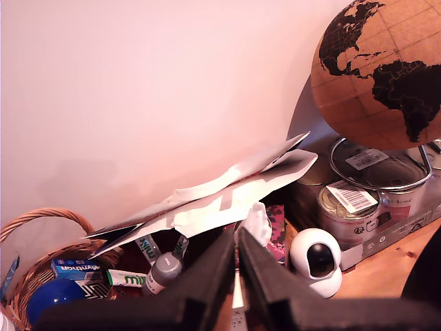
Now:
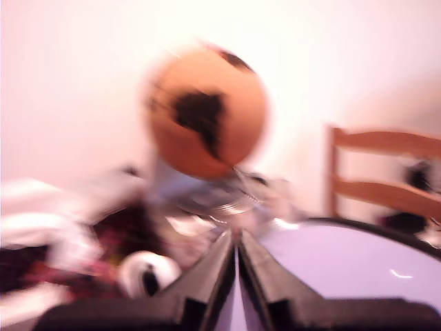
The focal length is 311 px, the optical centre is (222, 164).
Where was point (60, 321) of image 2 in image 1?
on the gripper
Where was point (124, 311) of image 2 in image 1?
on the gripper
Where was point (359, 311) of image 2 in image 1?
on the gripper
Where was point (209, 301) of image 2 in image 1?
on the gripper
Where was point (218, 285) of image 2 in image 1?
on the gripper
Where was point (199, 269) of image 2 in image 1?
on the gripper
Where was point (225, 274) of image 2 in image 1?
on the gripper
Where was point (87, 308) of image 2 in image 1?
on the gripper
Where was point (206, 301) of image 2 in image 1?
on the gripper
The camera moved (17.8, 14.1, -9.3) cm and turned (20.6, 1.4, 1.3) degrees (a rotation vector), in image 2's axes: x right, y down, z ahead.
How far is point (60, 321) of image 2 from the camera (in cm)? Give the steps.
Match in image 1: it moves with the camera, so can't triangulate
Estimated depth ≈ 5.4 cm
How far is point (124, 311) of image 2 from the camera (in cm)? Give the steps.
Match in image 1: it moves with the camera, so can't triangulate
Estimated depth ≈ 5.6 cm
